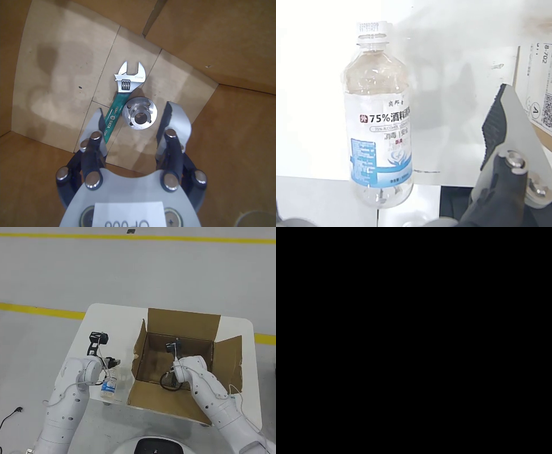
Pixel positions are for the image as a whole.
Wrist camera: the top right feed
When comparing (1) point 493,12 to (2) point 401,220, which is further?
(2) point 401,220

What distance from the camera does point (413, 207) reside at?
2.182 feet

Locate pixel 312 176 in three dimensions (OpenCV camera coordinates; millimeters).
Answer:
(-126, 80, 316)

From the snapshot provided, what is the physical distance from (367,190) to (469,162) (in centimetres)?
13.7

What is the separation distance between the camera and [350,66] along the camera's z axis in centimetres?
22.2

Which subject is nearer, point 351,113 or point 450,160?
point 351,113

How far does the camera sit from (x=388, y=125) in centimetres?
21.9

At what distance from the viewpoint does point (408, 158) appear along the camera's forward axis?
0.794 feet

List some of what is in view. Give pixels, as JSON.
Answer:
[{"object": "clear bottle", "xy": [379, 132]}]

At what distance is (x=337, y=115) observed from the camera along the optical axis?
29.0cm

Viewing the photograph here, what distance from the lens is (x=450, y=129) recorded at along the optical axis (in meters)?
0.31

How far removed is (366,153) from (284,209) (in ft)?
3.24

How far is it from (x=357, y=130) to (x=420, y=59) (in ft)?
0.36

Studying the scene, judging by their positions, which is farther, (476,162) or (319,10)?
(476,162)

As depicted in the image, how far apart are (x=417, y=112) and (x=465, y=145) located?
0.229 feet

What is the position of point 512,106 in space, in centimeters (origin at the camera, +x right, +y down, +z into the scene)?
(4.5, -0.4, 12.6)

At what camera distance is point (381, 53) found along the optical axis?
8.76 inches

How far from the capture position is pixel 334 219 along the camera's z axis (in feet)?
3.45
